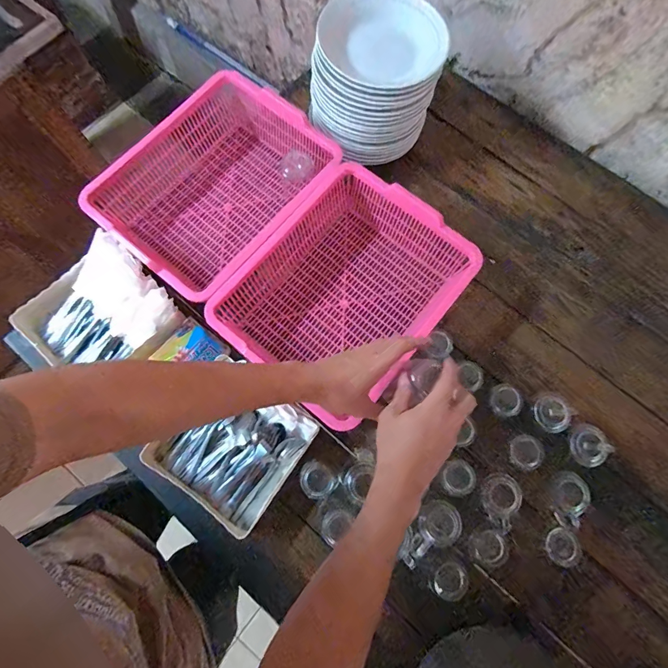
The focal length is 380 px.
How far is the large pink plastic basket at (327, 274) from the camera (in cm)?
67.3
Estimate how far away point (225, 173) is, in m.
0.66
